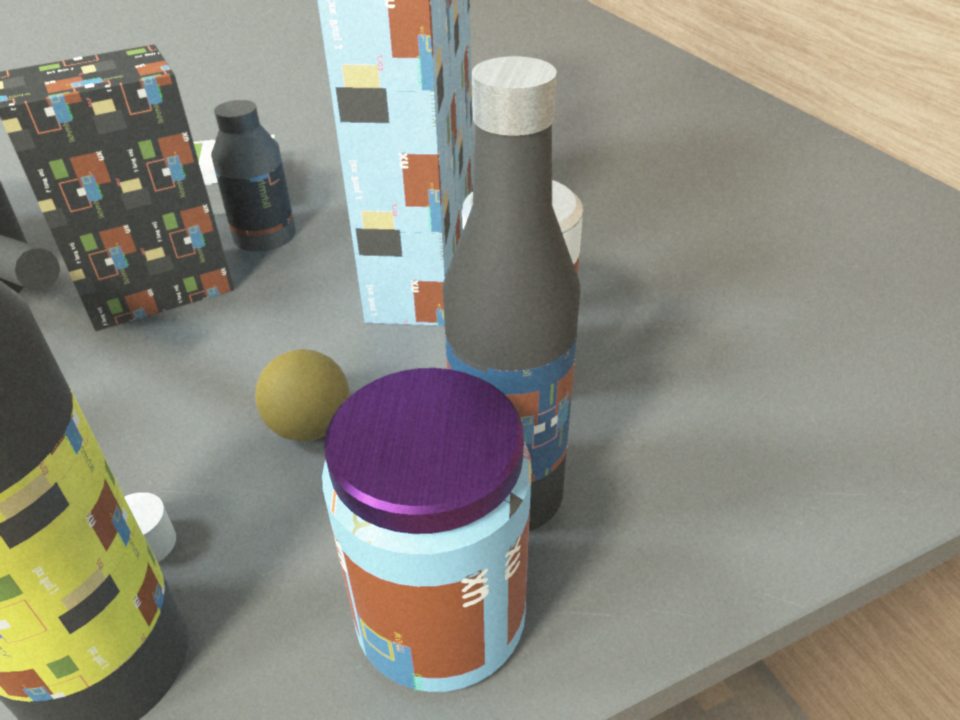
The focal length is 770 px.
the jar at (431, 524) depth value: 26.3 cm
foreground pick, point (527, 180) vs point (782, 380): point (527, 180)
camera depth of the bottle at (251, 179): 57.1 cm
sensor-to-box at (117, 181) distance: 48.6 cm
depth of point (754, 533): 40.2 cm
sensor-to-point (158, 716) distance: 33.5 cm
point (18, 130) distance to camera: 44.3 cm
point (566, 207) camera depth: 41.6 cm
